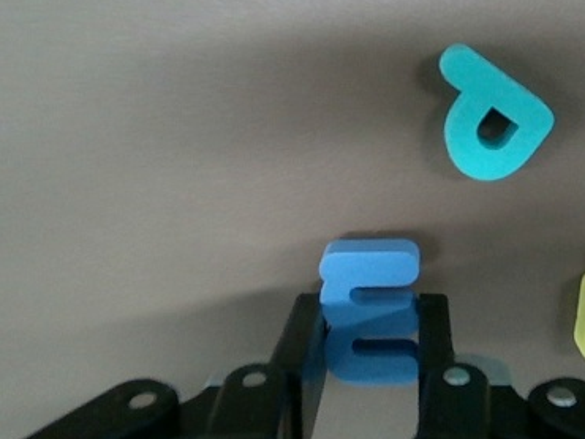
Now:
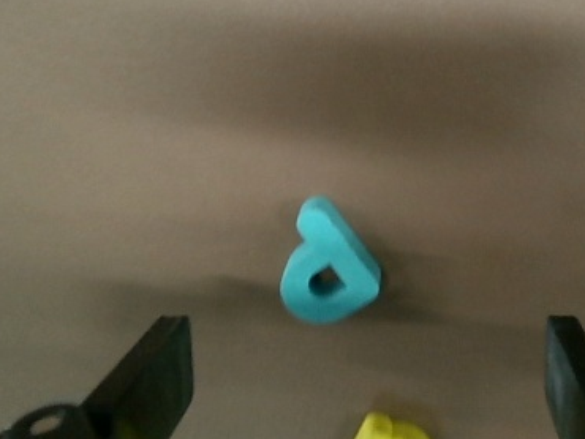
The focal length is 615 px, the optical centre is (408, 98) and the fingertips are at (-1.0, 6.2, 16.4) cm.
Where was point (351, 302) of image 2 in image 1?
[529, 140]
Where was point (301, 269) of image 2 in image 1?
[463, 123]
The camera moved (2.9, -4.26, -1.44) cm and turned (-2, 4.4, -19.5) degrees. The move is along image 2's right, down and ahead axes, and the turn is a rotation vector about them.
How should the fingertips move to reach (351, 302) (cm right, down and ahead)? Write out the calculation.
Match in image 1: (529, 140)
Lens distortion: small
Corrected for the turn = (529, 140) rotated by (2, -4.4, 19.5) degrees = (464, 148)
Shift in y = 148 - 302 = -154 px
Pixels from centre = 148 - 98 = 50 px
Depth = (focal length · move down - pixels from centre · move ahead) / shift = (615 · (-4.26) - 50 · (-1.44)) / (-154) = (-2619.9 - (-72)) / (-154) = -2547.9 / (-154) = 16.5 cm
Right of the camera = (x - centre x) · depth / focal length = (351 - 408) · 16.5 / 615 = -1.5 cm
Down from the camera = (y - centre y) · depth / focal length = (302 - 98) · 16.5 / 615 = 5.5 cm
Offset = (right, down, depth) - fingertips = (-1.5, 5.5, 16.5) - (-1.0, 6.2, 16.4) = (-0.5, -0.7, 0.1) cm
Would closing now pinch that exact spot? yes
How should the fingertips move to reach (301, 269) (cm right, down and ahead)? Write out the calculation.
Match in image 1: (463, 123)
Lens distortion: small
Corrected for the turn = (463, 123) rotated by (2, -4.4, 19.5) degrees = (409, 111)
Shift in y = 111 - 269 = -158 px
Pixels from centre = 111 - 98 = 13 px
Depth = (focal length · move down - pixels from centre · move ahead) / shift = (615 · (-4.26) - 13 · (-1.44)) / (-158) = (-2619.9 - (-18.72)) / (-158) = -2601.18 / (-158) = 16.5 cm
Right of the camera = (x - centre x) · depth / focal length = (301 - 408) · 16.5 / 615 = -2.9 cm
Down from the camera = (y - centre y) · depth / focal length = (269 - 98) · 16.5 / 615 = 4.6 cm
Offset = (right, down, depth) - fingertips = (-2.9, 4.6, 16.5) - (-1.0, 6.2, 16.4) = (-1.9, -1.6, 0.1) cm
Would closing now pinch that exact spot? maybe
